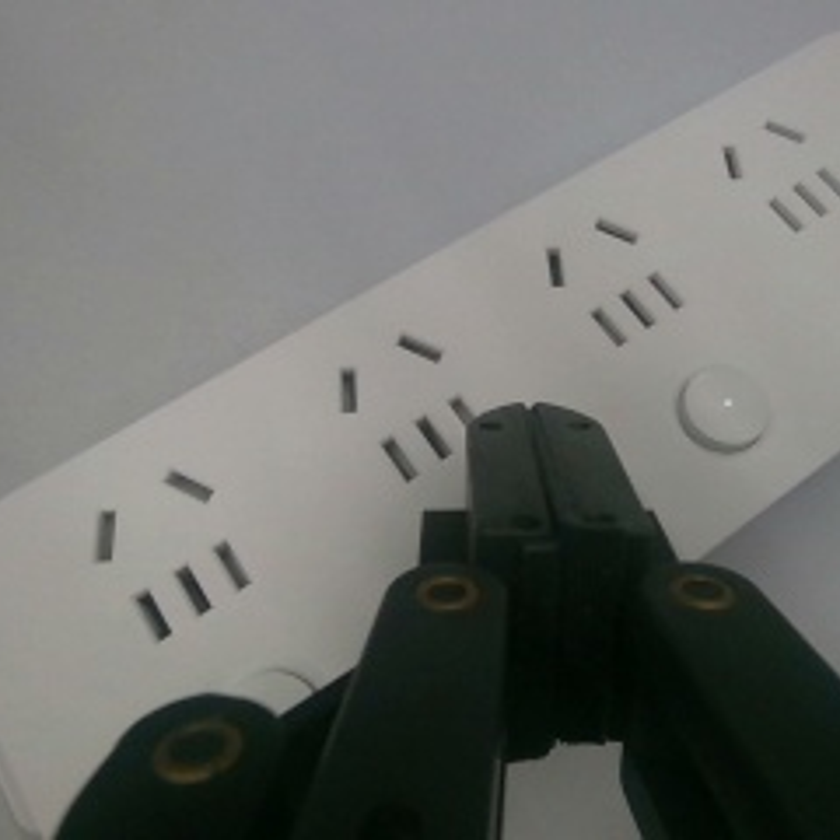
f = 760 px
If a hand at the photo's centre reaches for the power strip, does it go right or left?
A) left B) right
B) right
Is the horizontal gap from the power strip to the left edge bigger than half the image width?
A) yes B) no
A) yes
